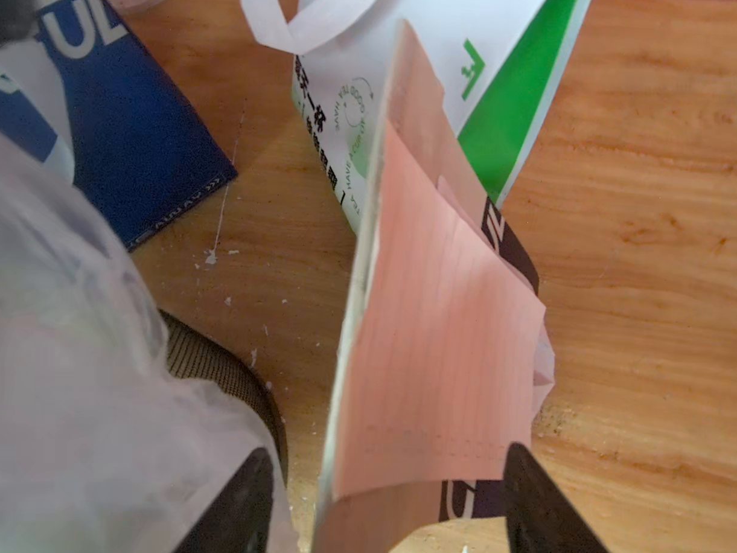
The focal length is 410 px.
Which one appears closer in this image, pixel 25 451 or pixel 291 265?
pixel 25 451

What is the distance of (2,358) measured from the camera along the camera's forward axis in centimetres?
8.0

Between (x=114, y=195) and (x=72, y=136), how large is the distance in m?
0.06

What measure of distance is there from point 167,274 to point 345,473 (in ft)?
1.16

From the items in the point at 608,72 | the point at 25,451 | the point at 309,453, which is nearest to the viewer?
the point at 25,451

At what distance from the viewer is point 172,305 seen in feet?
1.21

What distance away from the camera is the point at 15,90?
0.854ft

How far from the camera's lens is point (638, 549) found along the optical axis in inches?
10.85

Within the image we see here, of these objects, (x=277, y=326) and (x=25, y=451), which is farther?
(x=277, y=326)

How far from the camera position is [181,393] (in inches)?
4.63

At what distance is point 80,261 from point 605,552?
0.13 metres

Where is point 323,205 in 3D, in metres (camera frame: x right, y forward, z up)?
(-0.042, 0.380, 0.064)

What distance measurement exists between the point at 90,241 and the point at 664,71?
0.49 m

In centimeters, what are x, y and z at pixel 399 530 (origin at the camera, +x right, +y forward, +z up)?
(0.8, 10.6, -5.8)

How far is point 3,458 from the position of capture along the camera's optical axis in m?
0.07

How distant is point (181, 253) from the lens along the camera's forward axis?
0.38 m

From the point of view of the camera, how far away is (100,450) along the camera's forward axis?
88 mm

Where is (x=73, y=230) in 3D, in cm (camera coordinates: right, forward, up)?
(-7.9, 11.3, 1.2)

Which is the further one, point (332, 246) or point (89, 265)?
point (332, 246)

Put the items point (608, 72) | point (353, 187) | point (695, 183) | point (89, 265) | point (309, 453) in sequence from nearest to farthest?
1. point (89, 265)
2. point (353, 187)
3. point (309, 453)
4. point (695, 183)
5. point (608, 72)

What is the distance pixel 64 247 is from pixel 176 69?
0.43m

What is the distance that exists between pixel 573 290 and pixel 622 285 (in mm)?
40

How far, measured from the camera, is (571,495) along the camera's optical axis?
290 mm
